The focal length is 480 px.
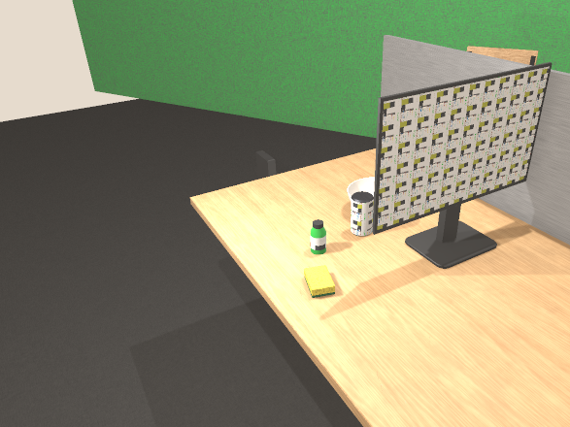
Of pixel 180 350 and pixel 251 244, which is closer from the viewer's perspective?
pixel 251 244

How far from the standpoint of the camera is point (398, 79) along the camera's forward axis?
179.4cm

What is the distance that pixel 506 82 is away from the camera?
1178mm

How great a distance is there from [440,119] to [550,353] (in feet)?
1.87

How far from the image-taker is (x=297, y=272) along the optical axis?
1.29m

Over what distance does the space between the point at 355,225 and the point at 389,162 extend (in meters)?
0.34

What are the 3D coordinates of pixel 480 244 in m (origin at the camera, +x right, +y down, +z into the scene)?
(0.556, 0.087, 1.336)

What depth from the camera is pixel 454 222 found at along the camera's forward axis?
4.391 ft

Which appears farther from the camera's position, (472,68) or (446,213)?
(472,68)

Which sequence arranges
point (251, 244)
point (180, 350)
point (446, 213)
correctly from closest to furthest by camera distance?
point (446, 213), point (251, 244), point (180, 350)

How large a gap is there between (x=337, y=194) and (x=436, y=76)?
1.734ft

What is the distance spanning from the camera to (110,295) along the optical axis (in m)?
2.37

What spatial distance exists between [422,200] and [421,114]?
23.8cm

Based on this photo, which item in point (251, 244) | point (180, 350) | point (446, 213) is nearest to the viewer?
point (446, 213)

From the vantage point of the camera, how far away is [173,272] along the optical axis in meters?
2.50

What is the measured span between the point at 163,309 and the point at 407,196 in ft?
4.80

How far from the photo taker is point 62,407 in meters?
1.81

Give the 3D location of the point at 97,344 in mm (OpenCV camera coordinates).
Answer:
(-798, 562, 2078)

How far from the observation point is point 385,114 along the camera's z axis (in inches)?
40.96

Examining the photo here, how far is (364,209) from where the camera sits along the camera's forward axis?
4.499 ft

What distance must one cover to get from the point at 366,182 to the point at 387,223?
42.7cm

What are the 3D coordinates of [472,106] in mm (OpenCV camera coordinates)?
(462, -265, 1157)
